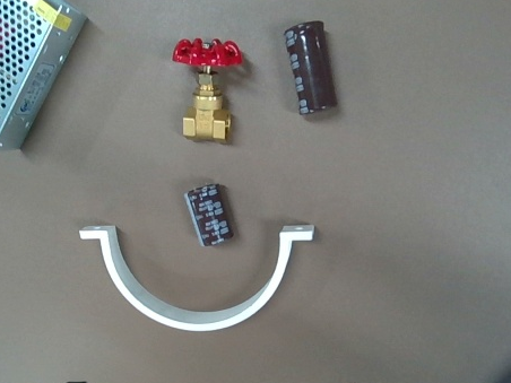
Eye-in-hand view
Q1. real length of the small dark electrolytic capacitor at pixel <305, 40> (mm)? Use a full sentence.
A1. Measured end to end, the small dark electrolytic capacitor at pixel <305, 40> is approximately 61 millimeters.

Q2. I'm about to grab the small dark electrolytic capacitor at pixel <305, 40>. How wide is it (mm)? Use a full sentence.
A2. The width of the small dark electrolytic capacitor at pixel <305, 40> is 26 millimeters.

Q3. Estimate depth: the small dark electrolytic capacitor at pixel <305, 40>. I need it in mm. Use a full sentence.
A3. Looking through the camera, the small dark electrolytic capacitor at pixel <305, 40> is about 312 millimeters away.

